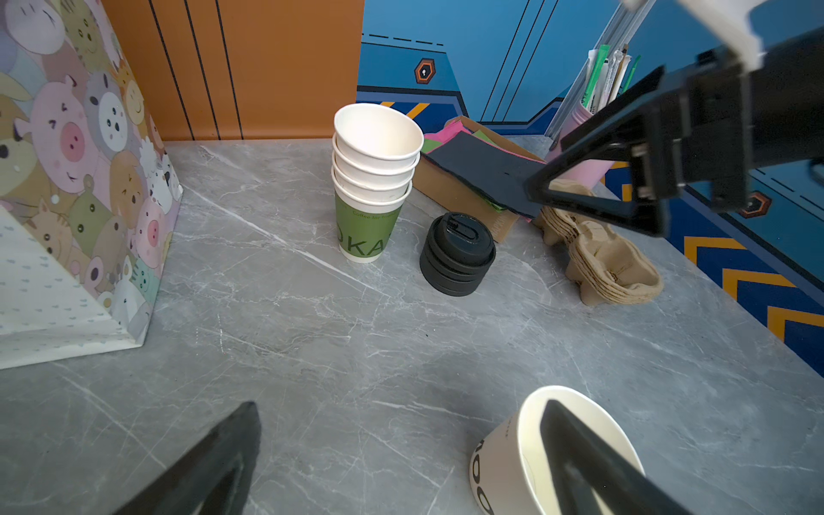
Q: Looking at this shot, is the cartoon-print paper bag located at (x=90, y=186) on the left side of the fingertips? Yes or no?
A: Yes
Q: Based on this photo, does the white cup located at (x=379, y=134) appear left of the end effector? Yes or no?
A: Yes
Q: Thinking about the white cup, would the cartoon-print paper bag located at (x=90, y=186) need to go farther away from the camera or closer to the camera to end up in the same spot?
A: Farther
